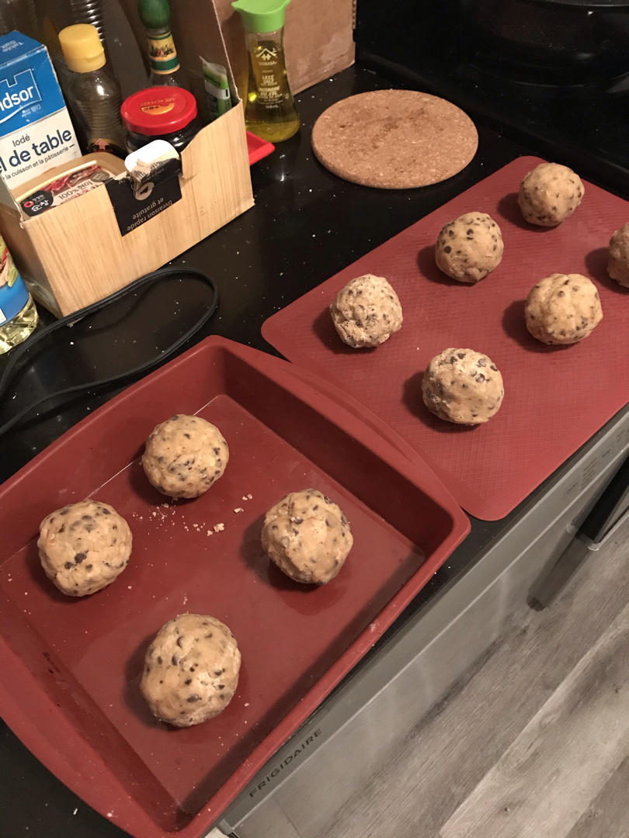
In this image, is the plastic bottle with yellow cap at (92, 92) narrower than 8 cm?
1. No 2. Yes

2

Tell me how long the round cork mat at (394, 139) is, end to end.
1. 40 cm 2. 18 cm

2

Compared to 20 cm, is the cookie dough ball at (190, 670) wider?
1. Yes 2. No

2

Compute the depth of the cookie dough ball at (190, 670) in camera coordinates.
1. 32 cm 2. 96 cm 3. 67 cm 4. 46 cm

3

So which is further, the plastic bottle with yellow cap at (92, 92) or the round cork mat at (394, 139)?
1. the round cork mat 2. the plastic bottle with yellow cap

1

